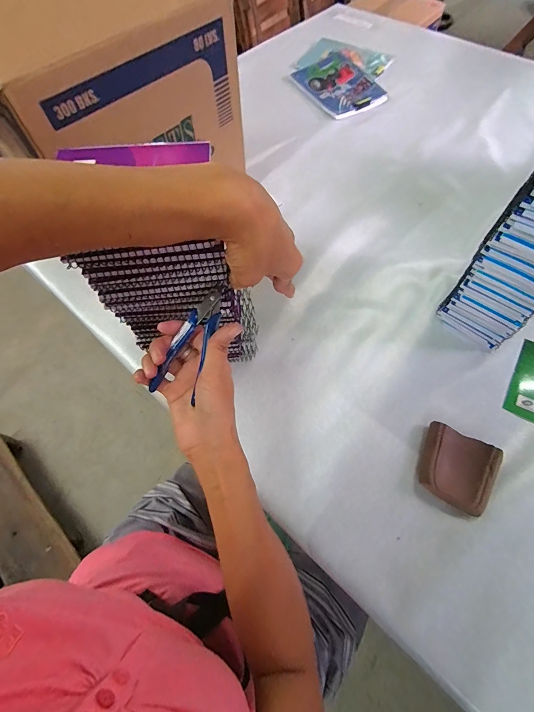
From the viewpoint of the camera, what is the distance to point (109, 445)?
1360 millimetres

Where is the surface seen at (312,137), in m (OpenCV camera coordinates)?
(0.109, -0.520, 0.773)

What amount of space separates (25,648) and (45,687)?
1.19 inches

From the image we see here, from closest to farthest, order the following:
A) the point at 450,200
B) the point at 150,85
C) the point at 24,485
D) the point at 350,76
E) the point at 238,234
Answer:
the point at 238,234, the point at 150,85, the point at 450,200, the point at 350,76, the point at 24,485

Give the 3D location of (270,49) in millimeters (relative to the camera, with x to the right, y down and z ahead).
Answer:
(11, -897, 951)

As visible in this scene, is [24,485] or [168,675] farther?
[24,485]

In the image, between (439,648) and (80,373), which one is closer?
(439,648)

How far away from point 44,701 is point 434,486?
399 mm

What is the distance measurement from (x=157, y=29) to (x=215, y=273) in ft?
1.056

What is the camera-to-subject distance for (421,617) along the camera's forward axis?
364 mm

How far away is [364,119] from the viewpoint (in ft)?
2.614

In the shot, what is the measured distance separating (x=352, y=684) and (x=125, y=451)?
3.707ft

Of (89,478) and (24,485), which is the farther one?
(89,478)

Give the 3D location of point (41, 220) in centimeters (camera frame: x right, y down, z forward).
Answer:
(-12.3, -7.4, 17.7)

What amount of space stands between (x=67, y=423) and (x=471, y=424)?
4.842 ft

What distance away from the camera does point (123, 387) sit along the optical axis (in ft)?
4.625

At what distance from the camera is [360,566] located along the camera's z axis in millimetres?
384

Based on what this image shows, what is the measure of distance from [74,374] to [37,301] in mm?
517

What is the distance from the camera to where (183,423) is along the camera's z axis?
1.015 feet

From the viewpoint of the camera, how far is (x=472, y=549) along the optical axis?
15.30 inches

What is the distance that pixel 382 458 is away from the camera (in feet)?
1.445

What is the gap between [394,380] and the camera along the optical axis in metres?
0.492

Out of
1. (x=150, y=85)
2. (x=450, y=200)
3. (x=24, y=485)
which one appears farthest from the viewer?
(x=24, y=485)
